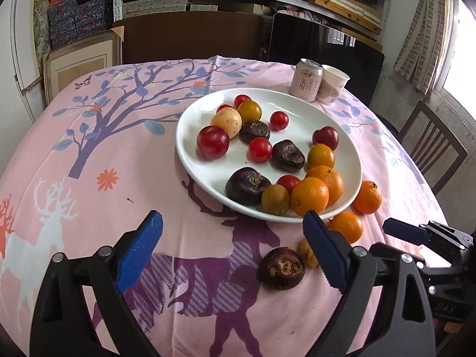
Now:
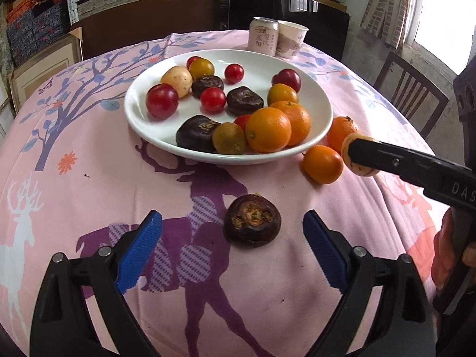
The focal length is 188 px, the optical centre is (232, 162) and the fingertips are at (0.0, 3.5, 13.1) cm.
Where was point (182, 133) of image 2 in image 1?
[232, 184]
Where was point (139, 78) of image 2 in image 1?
[189, 109]
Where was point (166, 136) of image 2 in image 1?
[214, 180]
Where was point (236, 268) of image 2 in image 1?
[261, 304]
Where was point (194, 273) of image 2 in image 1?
[227, 304]
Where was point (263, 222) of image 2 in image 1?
[292, 272]
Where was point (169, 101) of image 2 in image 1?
[221, 147]
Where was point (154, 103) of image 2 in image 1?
[206, 146]
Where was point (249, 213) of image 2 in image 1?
[282, 264]
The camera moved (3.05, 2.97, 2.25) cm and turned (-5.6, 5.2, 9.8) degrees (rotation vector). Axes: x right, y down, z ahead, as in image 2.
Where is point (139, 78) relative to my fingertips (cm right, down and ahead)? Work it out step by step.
Same point in image 1: (189, 109)
Lens distortion: too large to triangulate
Depth ≈ 21.4 cm
Right of the camera ≈ -12.5 cm
Down from the camera ≈ -11.4 cm
Offset = (right, down, depth) − fingertips = (-12.5, -11.4, 21.4) − (0.0, 3.5, 13.1) = (-12.5, -14.9, 8.3) cm
Is that point where the fingertips would close? no
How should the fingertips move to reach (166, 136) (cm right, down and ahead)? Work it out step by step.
Same point in image 1: (214, 180)
Lens distortion: too large to triangulate
Depth ≈ 18.0 cm
Right of the camera ≈ -6.6 cm
Down from the camera ≈ -2.6 cm
Offset = (right, down, depth) − fingertips = (-6.6, -2.6, 18.0) − (0.0, 3.5, 13.1) = (-6.6, -6.1, 4.9) cm
Is that point where the fingertips would close? no
